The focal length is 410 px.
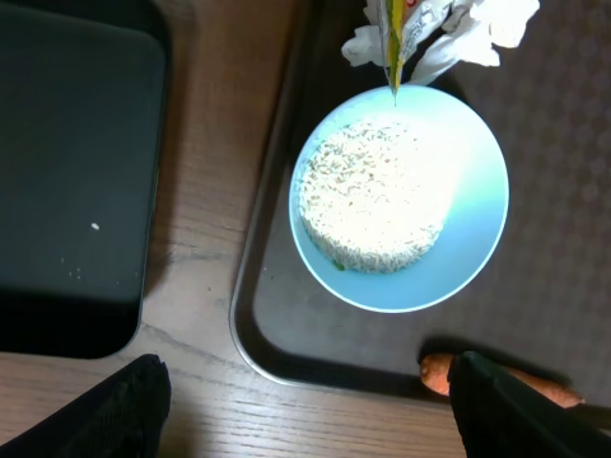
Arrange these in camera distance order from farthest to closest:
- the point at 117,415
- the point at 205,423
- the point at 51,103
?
1. the point at 205,423
2. the point at 51,103
3. the point at 117,415

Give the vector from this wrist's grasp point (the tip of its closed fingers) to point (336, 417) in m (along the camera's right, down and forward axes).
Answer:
(0.022, 0.097, 0.189)

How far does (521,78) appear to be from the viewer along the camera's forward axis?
0.263m

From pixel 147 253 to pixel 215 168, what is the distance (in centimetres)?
6.4

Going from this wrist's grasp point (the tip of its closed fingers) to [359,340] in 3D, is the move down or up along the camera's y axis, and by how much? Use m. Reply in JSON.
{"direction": "down", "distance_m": 0.041}

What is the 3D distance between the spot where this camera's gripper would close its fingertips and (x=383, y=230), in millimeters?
168

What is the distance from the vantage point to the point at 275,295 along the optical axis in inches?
10.38

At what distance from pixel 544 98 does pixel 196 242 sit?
241 mm

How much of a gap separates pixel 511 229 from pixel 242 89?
0.198m

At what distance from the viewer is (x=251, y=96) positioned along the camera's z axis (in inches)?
9.56

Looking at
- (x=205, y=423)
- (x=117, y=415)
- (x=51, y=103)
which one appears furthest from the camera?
(x=205, y=423)

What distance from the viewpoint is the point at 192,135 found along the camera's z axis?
9.54 inches

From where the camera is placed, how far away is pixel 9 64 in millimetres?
222

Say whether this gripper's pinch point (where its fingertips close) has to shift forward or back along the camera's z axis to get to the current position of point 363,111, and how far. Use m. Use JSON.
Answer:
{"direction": "forward", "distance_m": 0.133}

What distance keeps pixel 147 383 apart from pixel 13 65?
22.0 cm

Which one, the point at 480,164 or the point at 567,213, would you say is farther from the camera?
the point at 567,213

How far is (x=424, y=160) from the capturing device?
252mm

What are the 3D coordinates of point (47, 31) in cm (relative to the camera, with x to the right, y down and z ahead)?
(-14.0, -10.7, 22.2)

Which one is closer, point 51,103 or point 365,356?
point 51,103

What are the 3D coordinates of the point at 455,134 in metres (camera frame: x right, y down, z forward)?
(0.084, -0.053, 0.232)

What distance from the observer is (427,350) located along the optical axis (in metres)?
0.285

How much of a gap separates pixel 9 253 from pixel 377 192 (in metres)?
0.218

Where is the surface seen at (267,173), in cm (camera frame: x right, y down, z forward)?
(-2.3, -3.3, 24.9)

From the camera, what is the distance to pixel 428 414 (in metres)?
0.293

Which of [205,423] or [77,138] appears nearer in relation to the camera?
[77,138]

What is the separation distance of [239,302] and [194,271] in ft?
0.112

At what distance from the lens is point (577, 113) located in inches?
10.70
